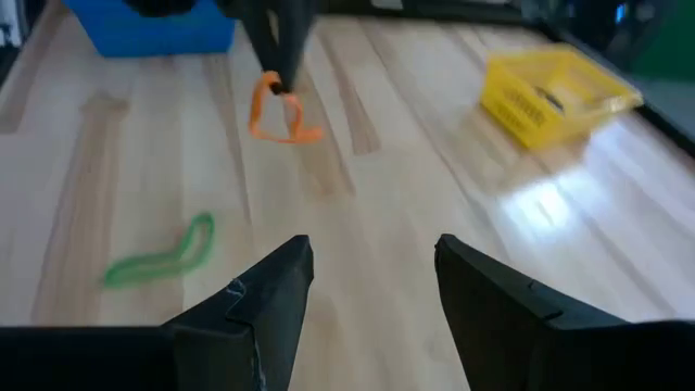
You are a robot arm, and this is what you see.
7 centimetres wide hole, the yellow basket @ <580, 92> pass or not
Answer:
no
What's the spatial distance between the yellow basket @ <580, 92> and the teal-blue basket @ <126, 34>? Use centimeters.
Answer:
51.6
Tell me how far into the scene the yellow basket @ <580, 92> sits, measured from the camera. Use centimeters.
Answer:
44.2
